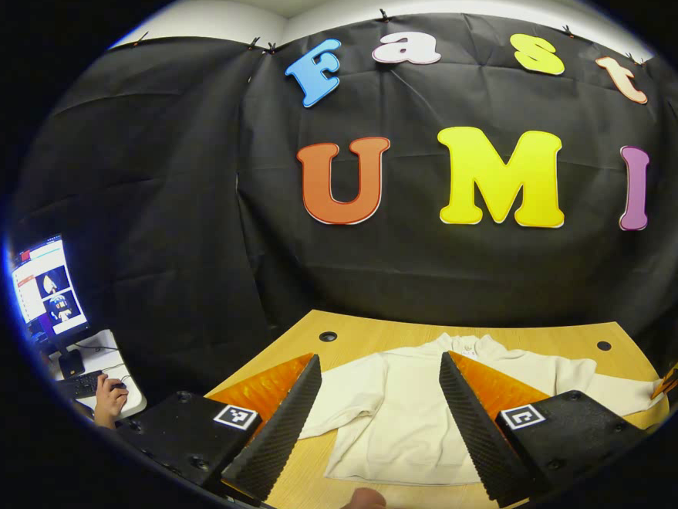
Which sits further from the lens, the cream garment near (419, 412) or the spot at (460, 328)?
the spot at (460, 328)

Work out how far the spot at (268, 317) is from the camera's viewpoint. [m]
around 1.019 m

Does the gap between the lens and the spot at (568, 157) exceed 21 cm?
yes

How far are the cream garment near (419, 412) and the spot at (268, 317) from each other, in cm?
around 80.0 cm

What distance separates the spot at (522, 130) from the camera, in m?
around 0.432 m

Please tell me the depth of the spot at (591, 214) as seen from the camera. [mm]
around 388 mm

